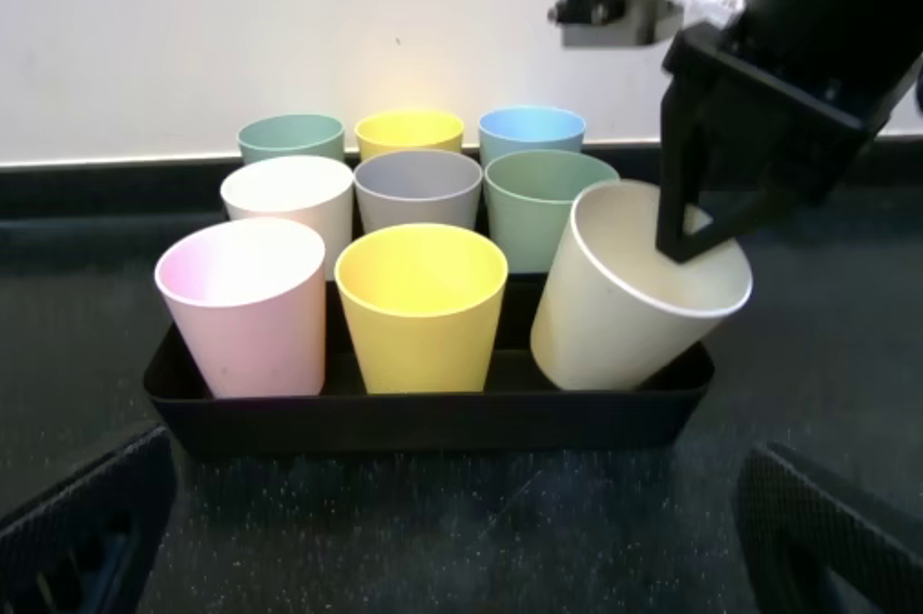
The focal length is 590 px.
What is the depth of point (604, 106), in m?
0.47
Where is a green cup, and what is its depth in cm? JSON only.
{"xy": [535, 179], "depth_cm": 36.0}
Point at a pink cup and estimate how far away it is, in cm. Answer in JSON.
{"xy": [239, 270], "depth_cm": 29.6}
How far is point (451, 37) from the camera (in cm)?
43.7
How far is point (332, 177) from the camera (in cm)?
36.0
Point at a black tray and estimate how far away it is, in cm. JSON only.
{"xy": [522, 416], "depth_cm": 27.0}
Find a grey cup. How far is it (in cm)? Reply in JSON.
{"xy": [438, 179], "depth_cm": 36.7}
